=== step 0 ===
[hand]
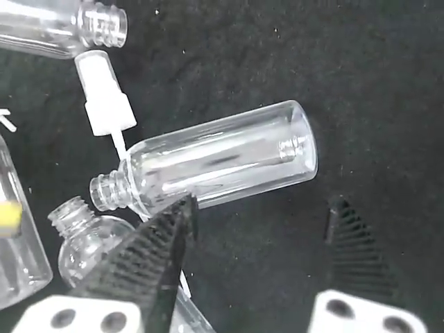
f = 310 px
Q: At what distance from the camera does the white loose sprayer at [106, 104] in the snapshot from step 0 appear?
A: 165 mm
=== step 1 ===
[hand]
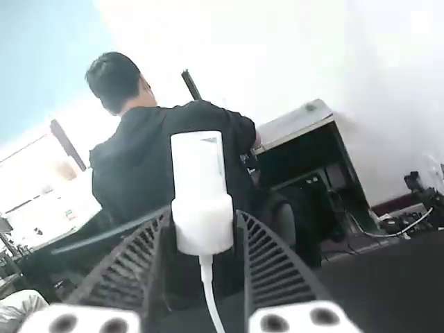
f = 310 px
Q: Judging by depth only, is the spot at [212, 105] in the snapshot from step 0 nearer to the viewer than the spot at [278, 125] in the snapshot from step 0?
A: no
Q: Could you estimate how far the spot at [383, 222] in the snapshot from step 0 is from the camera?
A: 187 mm
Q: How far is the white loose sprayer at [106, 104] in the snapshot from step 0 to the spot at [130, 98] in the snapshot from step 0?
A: 17 mm
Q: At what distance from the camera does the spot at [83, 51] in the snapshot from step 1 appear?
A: 1952 mm
